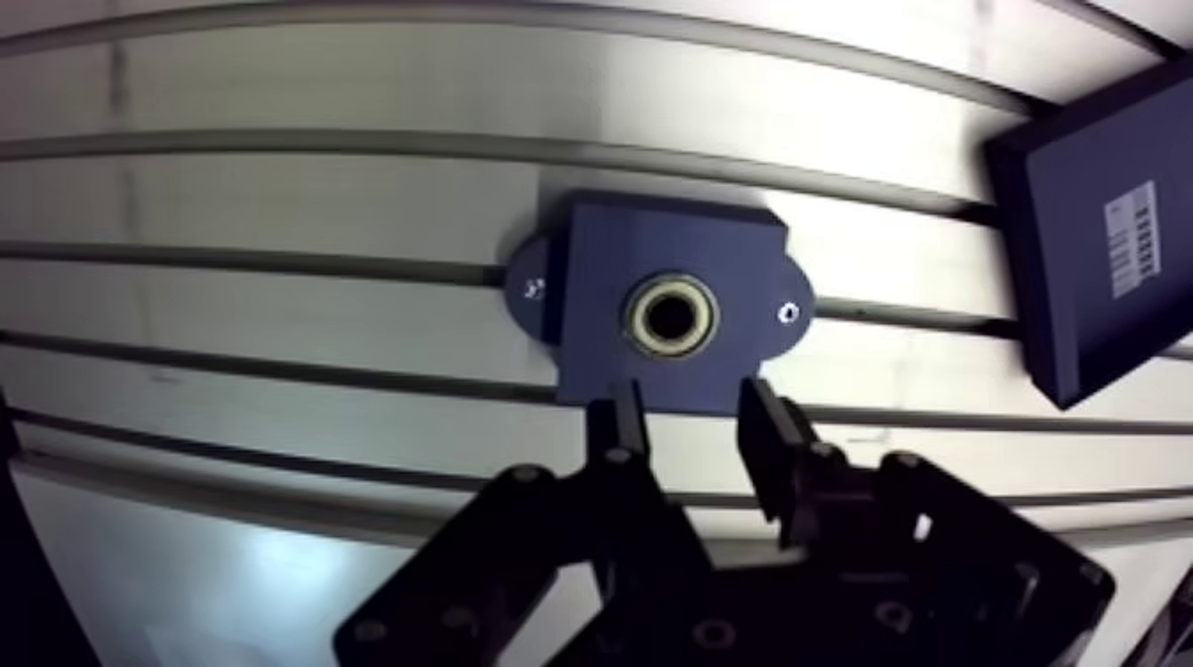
Input: To grasp the dark blue housing, what opening width is needed?
Output: approximately 3.1 in
Input: How wide do my fingers need to spread to hold the bearing?
Output: approximately 1.3 in
Input: What's the distance from my viewpoint to the bearing?
Output: approximately 9.3 in
Input: How long is the dark blue housing please?
Output: approximately 4.7 in
Input: Work out how far the counter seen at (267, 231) is from the camera's viewpoint.
Output: approximately 9.9 in
